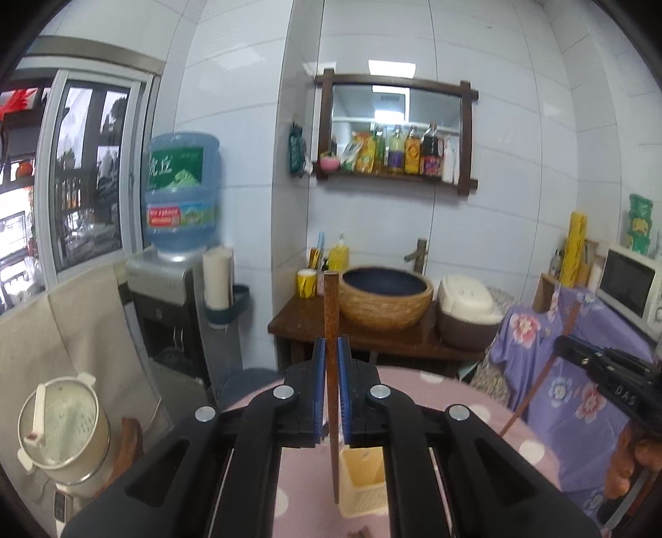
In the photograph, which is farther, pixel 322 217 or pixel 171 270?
pixel 322 217

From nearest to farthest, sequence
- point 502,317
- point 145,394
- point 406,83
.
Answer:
1. point 502,317
2. point 145,394
3. point 406,83

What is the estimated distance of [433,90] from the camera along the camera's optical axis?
2.829 feet

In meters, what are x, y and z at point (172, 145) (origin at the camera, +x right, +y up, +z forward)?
(-0.470, 0.393, 0.562)

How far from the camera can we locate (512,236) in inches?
40.24

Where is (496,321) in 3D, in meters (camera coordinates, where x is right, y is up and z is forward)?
(0.534, -0.141, 0.692)

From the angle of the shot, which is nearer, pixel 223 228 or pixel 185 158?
pixel 185 158

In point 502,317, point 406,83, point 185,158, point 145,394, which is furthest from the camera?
point 406,83

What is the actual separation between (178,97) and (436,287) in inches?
59.24

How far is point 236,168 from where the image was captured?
31.27 inches

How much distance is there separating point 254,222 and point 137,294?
505mm

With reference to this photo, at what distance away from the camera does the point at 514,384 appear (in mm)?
673

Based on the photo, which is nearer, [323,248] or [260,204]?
[260,204]

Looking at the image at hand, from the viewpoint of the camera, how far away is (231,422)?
0.216 ft

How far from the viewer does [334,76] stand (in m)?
0.93

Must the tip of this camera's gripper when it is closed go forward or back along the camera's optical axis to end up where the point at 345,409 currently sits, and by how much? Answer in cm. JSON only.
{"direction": "back", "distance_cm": 5.7}

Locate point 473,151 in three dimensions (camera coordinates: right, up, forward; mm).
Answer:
(666, 594, 945)

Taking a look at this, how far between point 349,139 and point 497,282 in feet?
3.36

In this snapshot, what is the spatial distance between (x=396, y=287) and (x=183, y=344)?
2.878 ft

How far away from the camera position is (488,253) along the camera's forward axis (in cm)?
108.2

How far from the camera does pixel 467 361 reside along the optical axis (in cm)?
76.6

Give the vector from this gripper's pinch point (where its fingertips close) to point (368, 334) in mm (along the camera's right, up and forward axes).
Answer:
(127, -159, 728)

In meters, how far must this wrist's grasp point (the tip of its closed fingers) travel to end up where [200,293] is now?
0.71

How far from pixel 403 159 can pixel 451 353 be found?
2.581 ft

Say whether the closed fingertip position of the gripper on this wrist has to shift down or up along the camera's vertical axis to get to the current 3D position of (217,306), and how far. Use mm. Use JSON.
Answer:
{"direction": "down", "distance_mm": 52}

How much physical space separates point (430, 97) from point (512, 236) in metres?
0.78

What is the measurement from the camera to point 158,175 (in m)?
0.59
